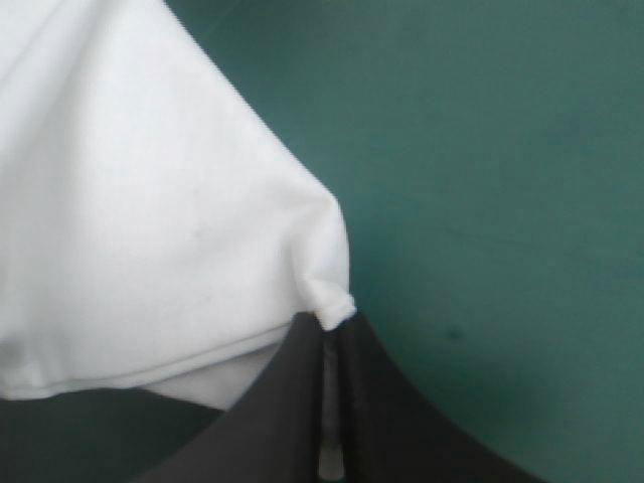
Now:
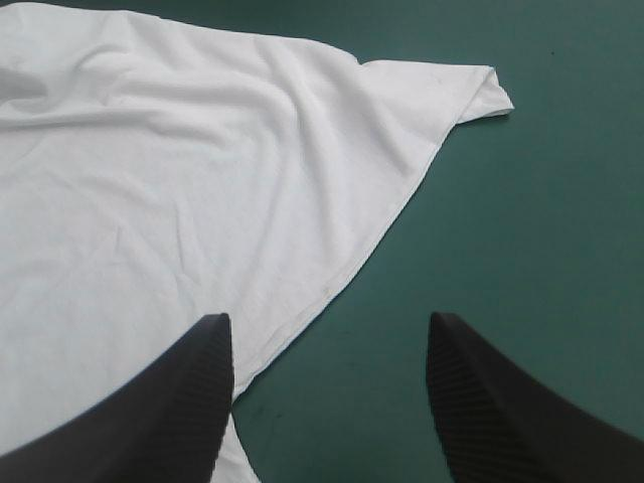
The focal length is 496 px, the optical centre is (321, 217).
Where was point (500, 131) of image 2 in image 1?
out of view
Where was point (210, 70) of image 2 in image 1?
out of view
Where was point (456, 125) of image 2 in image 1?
out of view
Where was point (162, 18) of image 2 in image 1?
out of view
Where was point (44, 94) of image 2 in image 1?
out of view
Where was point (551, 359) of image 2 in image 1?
out of view
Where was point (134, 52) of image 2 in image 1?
out of view
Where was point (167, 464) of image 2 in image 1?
on the gripper
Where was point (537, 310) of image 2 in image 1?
out of view
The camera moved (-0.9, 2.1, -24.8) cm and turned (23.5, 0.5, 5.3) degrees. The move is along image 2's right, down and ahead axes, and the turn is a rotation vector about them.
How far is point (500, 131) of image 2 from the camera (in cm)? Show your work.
Same point in image 1: out of view, so can't triangulate
Depth ≈ 42.7 cm
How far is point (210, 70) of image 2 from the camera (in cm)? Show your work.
Same point in image 1: out of view, so can't triangulate
Depth ≈ 46.3 cm
